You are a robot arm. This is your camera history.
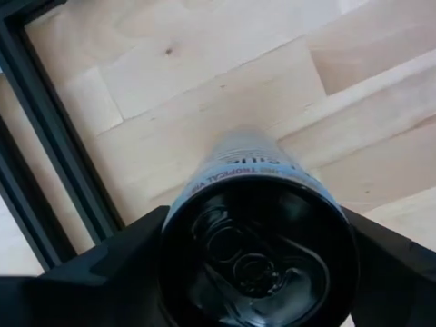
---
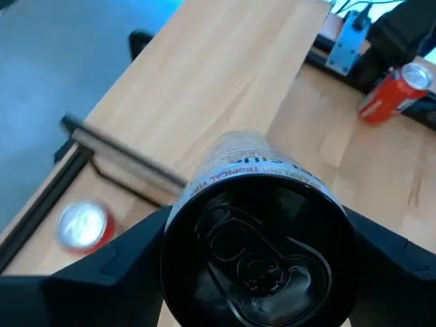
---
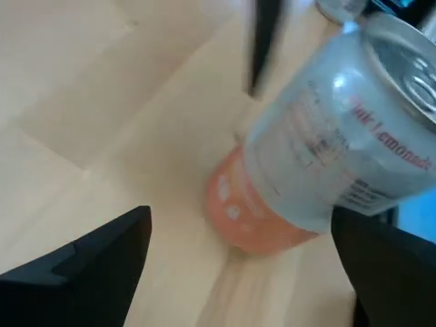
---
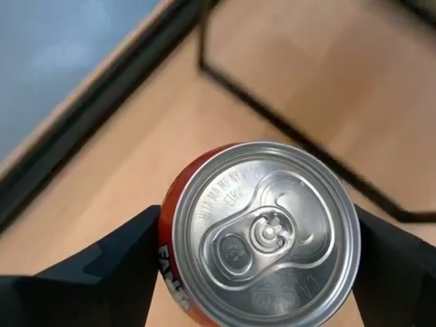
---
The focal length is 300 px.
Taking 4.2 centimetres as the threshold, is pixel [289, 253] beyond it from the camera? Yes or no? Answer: Yes.
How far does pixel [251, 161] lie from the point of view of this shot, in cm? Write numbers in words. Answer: Eight centimetres.
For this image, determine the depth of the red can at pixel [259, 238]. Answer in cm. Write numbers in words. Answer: Eight centimetres.
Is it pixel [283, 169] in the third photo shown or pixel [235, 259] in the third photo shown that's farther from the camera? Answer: Pixel [235, 259] in the third photo shown.
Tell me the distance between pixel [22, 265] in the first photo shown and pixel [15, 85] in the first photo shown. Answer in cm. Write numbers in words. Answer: Sixteen centimetres.
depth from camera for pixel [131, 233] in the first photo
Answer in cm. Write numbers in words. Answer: Eight centimetres.
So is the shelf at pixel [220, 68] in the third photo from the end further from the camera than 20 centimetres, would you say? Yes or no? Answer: Yes.
